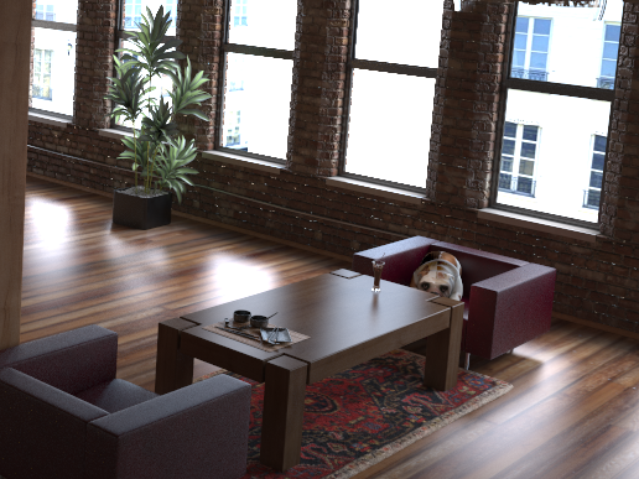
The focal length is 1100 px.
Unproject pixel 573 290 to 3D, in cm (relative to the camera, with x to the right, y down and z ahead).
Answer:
(188, 36, 854)

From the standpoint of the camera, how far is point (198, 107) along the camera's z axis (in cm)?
1048

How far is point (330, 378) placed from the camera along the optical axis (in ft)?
22.7

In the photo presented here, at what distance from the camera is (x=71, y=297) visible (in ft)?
26.3

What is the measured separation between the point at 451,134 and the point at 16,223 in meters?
4.55

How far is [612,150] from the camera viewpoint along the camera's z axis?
8.25 metres

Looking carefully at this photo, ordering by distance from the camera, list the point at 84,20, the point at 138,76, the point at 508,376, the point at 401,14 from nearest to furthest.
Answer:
the point at 508,376 → the point at 401,14 → the point at 138,76 → the point at 84,20

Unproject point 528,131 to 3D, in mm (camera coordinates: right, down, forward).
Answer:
(1614, -847, 8726)

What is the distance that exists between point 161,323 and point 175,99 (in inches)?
172

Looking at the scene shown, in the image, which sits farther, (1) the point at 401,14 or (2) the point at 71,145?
(2) the point at 71,145

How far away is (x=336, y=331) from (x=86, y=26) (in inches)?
248

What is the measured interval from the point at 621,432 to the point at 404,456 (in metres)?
1.40

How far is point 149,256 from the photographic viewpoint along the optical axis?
9.27m

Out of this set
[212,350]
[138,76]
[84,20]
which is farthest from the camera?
[84,20]

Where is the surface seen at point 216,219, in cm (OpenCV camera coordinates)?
(-99, -19, 1054)

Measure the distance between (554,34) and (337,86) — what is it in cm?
196

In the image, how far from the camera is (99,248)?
9396 mm

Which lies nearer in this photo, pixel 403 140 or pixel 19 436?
pixel 19 436

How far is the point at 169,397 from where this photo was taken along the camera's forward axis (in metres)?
4.88

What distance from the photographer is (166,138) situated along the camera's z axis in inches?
393

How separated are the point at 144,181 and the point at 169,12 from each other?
6.55ft

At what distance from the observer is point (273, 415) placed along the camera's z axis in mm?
5584

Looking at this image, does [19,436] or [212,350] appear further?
[212,350]
